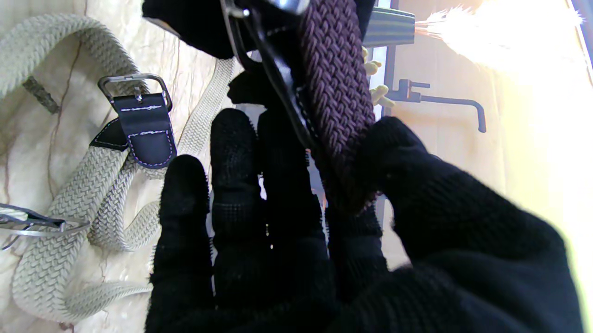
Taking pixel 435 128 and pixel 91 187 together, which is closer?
pixel 91 187

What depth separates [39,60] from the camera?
0.445 feet

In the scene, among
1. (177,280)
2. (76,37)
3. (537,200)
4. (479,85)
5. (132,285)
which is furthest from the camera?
(479,85)

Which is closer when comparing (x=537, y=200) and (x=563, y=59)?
(x=537, y=200)

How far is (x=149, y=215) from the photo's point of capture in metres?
0.271

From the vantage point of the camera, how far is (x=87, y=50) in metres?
0.190

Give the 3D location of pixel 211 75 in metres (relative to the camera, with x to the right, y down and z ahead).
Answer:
(-0.136, -0.146, 0.404)

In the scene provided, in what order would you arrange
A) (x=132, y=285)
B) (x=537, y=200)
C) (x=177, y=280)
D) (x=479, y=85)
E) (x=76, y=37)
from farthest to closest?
(x=479, y=85)
(x=537, y=200)
(x=132, y=285)
(x=76, y=37)
(x=177, y=280)

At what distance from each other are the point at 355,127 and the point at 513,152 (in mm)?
451

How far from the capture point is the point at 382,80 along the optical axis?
1.584 feet

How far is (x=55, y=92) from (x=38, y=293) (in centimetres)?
13.5

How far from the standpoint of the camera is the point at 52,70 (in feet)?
0.555

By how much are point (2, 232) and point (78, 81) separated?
4.46 inches

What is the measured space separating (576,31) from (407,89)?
368 mm

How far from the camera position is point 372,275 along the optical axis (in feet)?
0.320

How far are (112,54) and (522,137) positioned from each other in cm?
55.8

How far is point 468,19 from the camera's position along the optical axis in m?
0.518

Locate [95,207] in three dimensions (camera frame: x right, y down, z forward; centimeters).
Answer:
(-14.8, 3.0, 18.5)

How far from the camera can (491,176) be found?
393 millimetres

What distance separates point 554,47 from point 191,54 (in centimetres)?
65.2

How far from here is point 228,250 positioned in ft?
0.300

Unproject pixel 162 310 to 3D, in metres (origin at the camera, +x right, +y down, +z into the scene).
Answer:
(-0.043, 0.046, 0.080)
